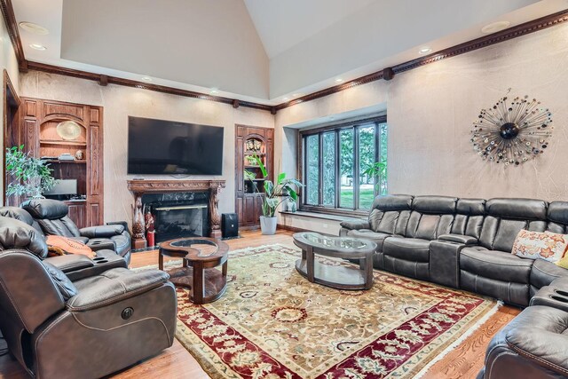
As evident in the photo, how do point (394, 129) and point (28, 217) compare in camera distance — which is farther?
point (394, 129)

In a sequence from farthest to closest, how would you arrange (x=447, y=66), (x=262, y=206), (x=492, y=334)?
(x=262, y=206) → (x=447, y=66) → (x=492, y=334)

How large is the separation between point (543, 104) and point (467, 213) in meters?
1.60

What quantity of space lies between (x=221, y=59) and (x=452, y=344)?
20.7ft

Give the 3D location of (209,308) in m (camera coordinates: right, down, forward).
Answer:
(-0.75, 1.21, 3.05)

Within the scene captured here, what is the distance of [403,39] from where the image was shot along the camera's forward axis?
4.54 meters

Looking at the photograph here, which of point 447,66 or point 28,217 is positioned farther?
point 447,66

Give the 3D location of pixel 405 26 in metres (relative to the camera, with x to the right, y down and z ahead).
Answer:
(1.81, -2.44, 4.50)

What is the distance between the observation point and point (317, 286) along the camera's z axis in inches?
142

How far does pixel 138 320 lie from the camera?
2.06 meters

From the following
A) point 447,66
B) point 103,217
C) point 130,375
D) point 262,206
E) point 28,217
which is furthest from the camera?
point 262,206

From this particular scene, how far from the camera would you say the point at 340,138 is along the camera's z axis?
7.07 meters

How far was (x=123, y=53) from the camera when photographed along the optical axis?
531 centimetres

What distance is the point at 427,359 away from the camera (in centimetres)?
218

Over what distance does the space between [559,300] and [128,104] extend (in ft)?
21.7

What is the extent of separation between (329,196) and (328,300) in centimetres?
430

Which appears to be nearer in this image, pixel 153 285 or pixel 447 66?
pixel 153 285

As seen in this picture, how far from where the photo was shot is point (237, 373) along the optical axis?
6.68 ft

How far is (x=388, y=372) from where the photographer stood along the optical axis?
203cm

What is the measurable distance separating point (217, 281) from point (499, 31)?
16.1 feet

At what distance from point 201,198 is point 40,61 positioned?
3.61m

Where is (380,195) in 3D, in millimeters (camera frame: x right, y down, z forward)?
(1817, 117, 5680)

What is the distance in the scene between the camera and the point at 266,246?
5.82 metres
